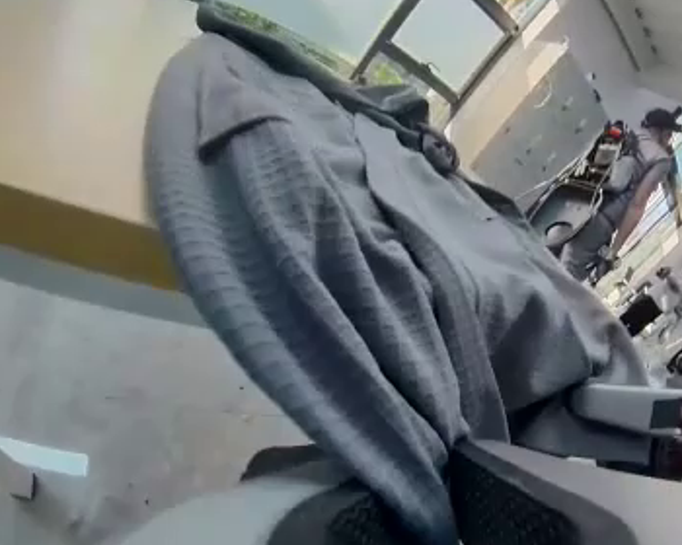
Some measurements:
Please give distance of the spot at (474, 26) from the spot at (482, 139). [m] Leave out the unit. 1.08
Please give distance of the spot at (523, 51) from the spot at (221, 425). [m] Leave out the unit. 3.00
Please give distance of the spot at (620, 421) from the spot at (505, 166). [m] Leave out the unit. 2.41
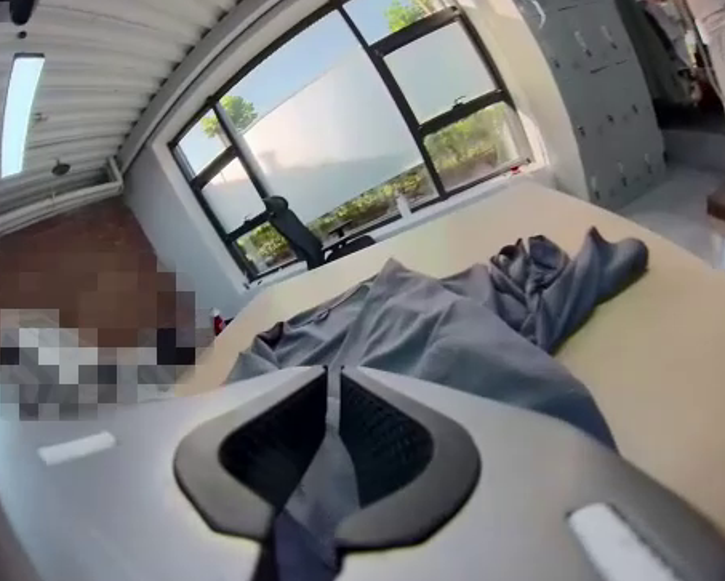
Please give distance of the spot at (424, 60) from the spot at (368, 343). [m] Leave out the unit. 2.37
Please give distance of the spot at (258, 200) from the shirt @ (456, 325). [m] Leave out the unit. 2.71
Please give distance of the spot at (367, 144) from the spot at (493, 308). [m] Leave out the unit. 2.18
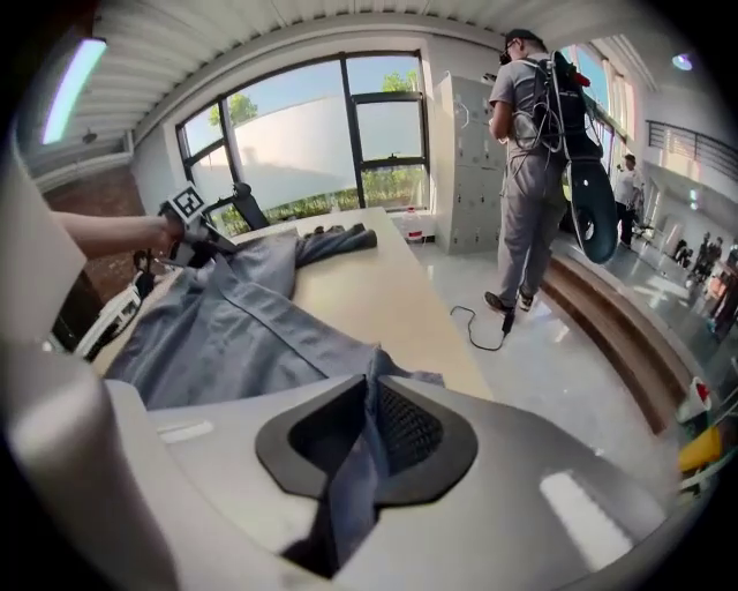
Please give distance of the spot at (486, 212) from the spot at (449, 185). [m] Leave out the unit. 0.51
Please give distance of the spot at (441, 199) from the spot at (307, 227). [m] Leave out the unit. 1.73
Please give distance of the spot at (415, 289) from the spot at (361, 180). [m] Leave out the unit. 2.25
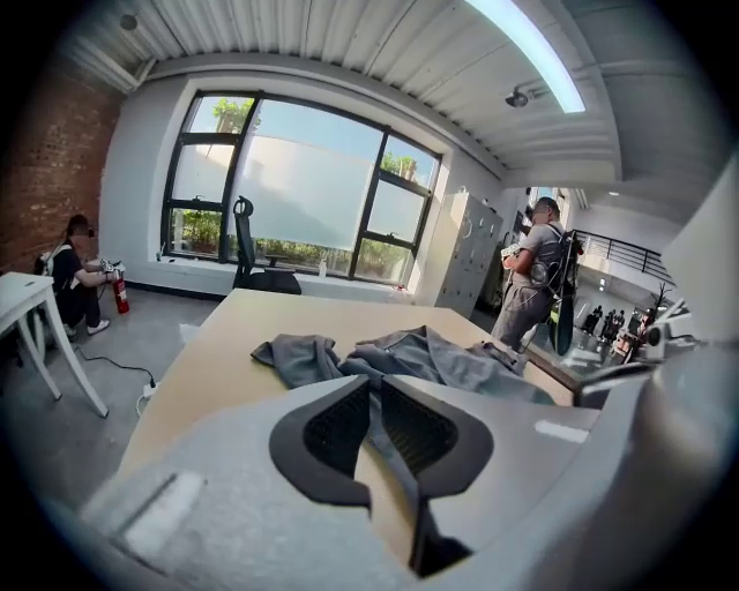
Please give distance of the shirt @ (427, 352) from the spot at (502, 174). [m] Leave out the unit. 3.42
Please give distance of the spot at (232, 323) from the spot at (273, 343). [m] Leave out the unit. 0.15
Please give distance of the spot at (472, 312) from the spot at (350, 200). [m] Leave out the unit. 2.58
